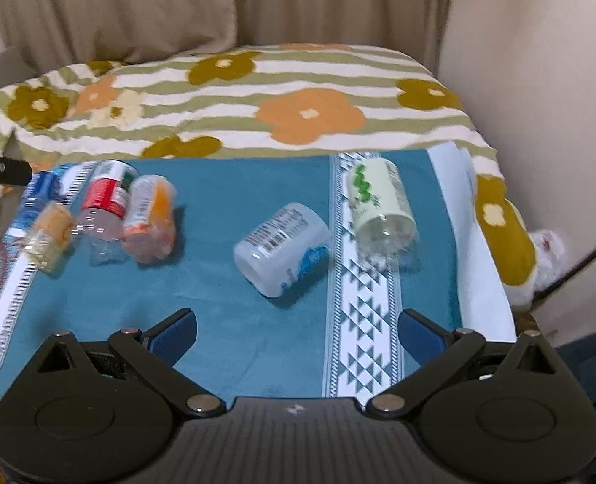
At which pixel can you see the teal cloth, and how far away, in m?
[222, 323], 0.281 m

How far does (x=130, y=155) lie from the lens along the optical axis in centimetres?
74.4

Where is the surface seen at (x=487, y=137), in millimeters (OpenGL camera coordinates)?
(634, 348, -869)

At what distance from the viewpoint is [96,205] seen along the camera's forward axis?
29.8 cm

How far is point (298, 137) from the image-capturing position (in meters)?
0.732

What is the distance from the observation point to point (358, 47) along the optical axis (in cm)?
109.3

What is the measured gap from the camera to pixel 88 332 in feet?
0.889

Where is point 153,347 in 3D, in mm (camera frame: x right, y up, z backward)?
(-48, -35, -92)

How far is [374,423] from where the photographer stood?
2.02 inches

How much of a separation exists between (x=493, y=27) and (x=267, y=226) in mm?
1013

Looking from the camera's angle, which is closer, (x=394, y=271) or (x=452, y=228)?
(x=394, y=271)

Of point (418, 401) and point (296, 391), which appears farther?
point (296, 391)

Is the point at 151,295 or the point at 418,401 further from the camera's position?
the point at 151,295

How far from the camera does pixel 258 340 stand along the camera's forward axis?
0.270 meters

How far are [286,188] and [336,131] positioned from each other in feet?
1.412

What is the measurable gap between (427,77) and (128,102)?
1062 mm

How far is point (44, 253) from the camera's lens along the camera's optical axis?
28.7 centimetres

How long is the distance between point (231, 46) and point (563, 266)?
133.2cm
